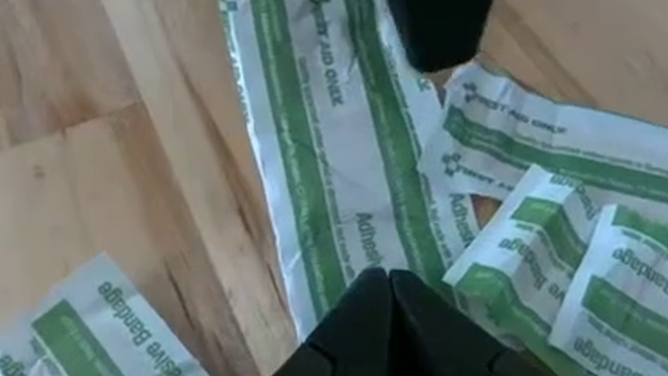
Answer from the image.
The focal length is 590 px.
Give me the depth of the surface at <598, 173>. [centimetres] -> 11.7
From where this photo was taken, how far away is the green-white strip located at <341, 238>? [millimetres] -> 108
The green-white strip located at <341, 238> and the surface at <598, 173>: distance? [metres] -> 0.054
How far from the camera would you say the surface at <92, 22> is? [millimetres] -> 131
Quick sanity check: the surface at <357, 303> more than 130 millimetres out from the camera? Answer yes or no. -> no
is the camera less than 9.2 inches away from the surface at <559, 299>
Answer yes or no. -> yes
